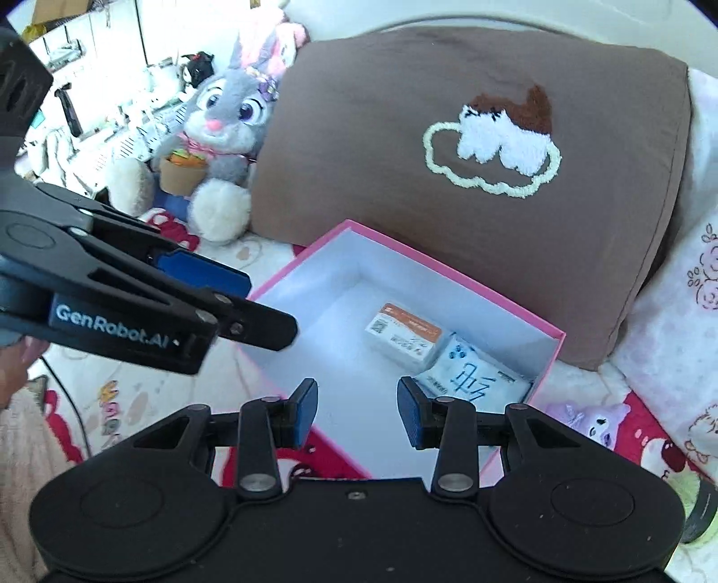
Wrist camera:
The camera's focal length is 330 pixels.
distance camera to the point at <170, 142>	20.2 inches.
the point at <473, 223> to the grey plush rabbit at pixel <224, 120> straight line	18.5 inches.
the grey plush rabbit at pixel <224, 120> camera depth	19.7 inches.
closest between the point at <596, 84> and the point at <383, 41>	The point at <596, 84>.
proximity winner the point at <619, 331> vs the point at <172, 206>	The point at <619, 331>.
range the point at <596, 84> to the point at <172, 330>	13.7 inches.
sensor-to-point at <473, 223> distance	12.8 inches.
the point at <172, 330> distance from viewpoint	3.3 inches.
